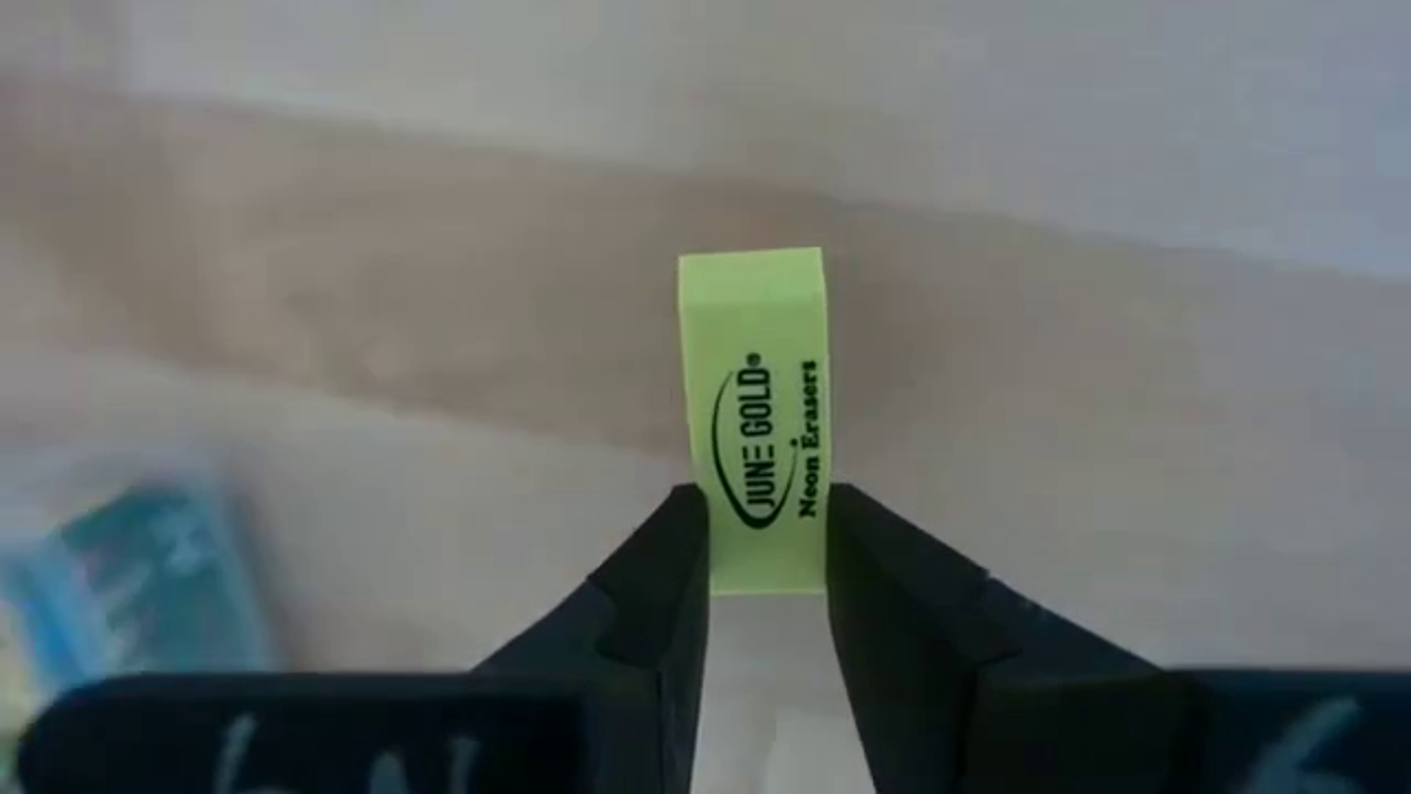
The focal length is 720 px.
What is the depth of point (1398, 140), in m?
0.104
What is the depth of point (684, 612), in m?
0.070
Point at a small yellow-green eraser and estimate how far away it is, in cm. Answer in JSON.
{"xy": [752, 294], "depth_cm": 9.6}
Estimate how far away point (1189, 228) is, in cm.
11.0
